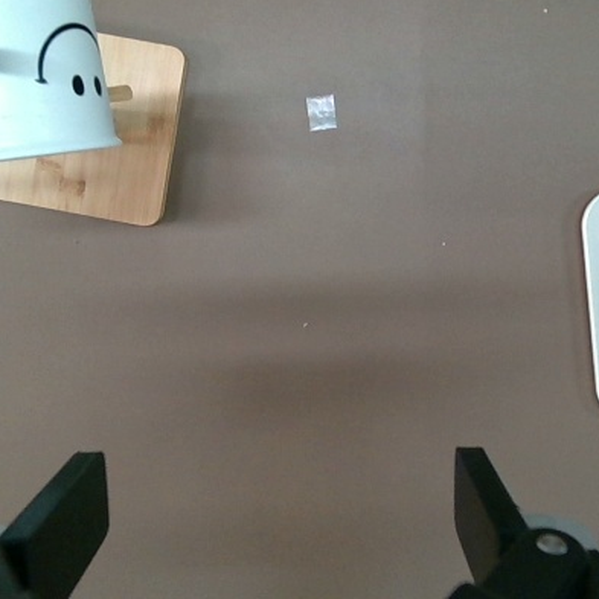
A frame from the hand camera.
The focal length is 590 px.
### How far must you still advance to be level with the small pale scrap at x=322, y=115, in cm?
38.0 centimeters

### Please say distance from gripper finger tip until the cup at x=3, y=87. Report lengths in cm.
19.2 centimeters

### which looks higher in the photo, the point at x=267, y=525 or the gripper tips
the gripper tips

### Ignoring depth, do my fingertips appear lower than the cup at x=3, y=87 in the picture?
yes

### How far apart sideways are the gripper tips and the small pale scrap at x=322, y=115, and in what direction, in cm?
1.0 centimeters right

